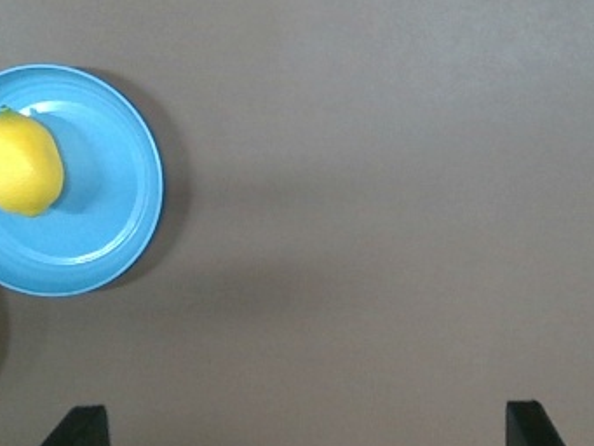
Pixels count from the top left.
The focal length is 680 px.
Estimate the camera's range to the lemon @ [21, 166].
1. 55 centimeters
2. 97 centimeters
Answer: 1. 55 centimeters
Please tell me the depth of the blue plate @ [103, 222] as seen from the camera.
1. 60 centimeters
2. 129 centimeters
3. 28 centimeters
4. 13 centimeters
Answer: 1. 60 centimeters
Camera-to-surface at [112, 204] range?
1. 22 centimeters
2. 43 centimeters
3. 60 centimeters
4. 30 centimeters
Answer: 3. 60 centimeters
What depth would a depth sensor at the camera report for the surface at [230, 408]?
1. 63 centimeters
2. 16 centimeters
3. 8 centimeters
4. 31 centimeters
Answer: 1. 63 centimeters
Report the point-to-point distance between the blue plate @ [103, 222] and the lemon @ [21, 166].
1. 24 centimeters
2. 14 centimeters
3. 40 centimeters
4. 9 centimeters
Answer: 4. 9 centimeters
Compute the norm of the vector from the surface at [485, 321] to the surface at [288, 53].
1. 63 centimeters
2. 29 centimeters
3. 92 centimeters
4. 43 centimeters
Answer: 2. 29 centimeters
